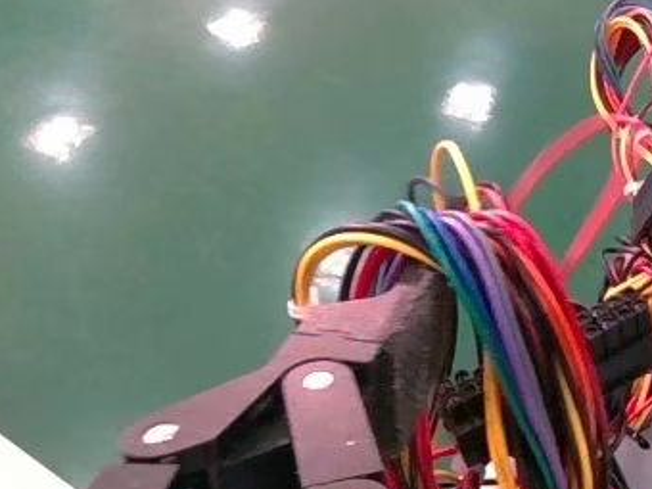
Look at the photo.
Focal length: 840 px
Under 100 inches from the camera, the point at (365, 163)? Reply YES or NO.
YES

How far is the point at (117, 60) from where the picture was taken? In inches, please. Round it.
Maybe 78 inches.

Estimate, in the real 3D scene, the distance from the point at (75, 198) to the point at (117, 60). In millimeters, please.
456 millimeters or so.

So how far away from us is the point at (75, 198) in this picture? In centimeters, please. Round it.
165 centimeters from the camera.

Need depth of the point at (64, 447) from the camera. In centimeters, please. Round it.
I'd estimate 128 centimeters.

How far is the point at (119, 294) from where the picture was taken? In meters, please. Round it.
About 1.49 meters from the camera.

